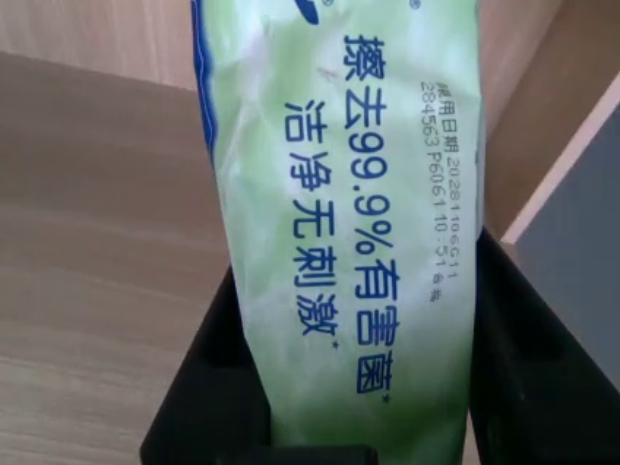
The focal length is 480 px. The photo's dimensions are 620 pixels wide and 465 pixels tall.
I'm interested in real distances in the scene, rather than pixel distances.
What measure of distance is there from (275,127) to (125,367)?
11.41 inches

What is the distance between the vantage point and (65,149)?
17.58 inches

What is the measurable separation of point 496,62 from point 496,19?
1.50 inches

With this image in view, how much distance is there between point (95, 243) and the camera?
1.242 ft

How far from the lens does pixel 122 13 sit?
46.6 cm

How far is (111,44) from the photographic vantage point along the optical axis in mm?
491

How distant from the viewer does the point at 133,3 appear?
0.46 metres

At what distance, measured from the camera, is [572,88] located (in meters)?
0.36

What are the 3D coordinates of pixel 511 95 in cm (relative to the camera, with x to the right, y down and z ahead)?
(19.1, -13.0, 45.1)

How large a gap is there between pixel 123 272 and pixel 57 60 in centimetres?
29.4

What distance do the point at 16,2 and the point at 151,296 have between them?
0.35 metres

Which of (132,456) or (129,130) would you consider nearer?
(132,456)

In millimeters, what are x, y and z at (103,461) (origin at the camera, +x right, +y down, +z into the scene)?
(-120, 133, 277)

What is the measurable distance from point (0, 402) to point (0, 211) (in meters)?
0.17

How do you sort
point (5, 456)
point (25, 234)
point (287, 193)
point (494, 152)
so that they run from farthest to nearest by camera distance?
point (494, 152) > point (25, 234) > point (5, 456) > point (287, 193)

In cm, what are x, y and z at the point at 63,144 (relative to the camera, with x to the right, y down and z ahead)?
(-22.9, -8.2, 45.1)

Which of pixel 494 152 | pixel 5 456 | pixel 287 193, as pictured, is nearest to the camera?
pixel 287 193

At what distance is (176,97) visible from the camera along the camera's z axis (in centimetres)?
52.5

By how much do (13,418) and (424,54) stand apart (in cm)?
31.9

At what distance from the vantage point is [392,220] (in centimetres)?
7.5

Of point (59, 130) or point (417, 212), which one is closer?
point (417, 212)

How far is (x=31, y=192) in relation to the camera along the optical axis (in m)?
0.41
